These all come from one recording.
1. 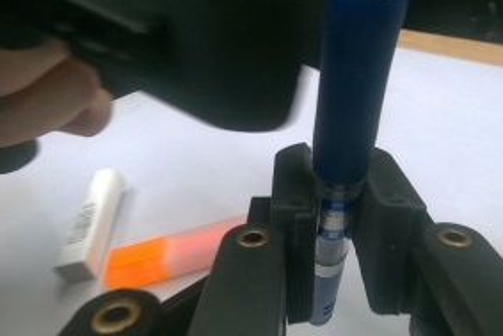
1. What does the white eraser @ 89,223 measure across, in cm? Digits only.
2.3
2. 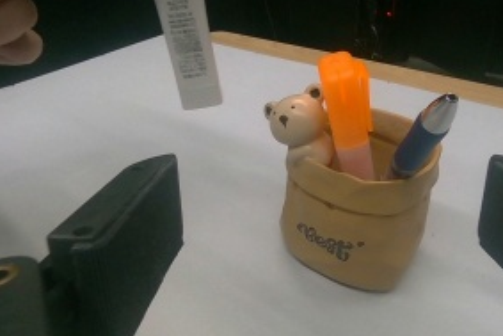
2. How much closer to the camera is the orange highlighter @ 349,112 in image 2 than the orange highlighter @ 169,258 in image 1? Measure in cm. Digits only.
5.8
